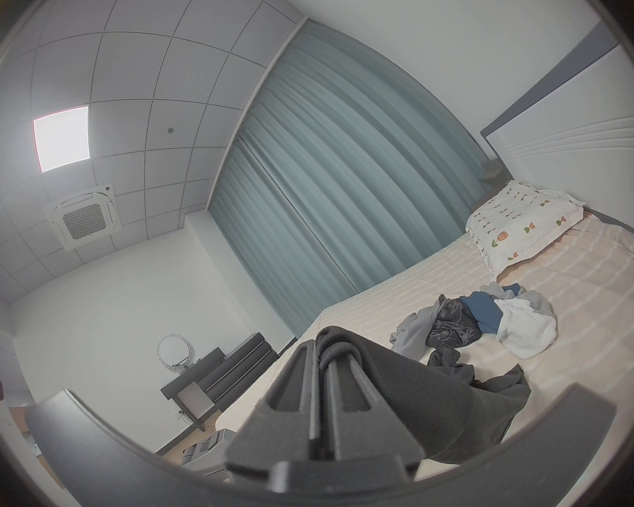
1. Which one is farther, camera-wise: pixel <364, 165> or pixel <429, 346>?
pixel <364, 165>
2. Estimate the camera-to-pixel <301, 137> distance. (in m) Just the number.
1.67
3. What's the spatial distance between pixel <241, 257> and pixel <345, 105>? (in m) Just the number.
2.67
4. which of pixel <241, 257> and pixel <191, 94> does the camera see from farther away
pixel <241, 257>
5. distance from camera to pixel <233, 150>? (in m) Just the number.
2.24
